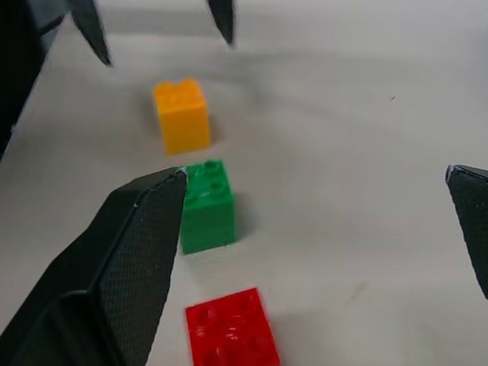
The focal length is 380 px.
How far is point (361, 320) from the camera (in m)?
0.169
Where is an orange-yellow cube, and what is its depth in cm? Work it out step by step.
Location: (181, 103)
Opposite edges: (176, 84), (190, 150)
Size in the image = √((190 - 176)² + (150 - 84)²) = 67 px
Physical size ≈ 4.4 cm
Depth = focal length × physical size / size in the image = 380 × 4.4 / 67 = 25.0 cm
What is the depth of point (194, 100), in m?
0.242
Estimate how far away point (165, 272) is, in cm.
8.4
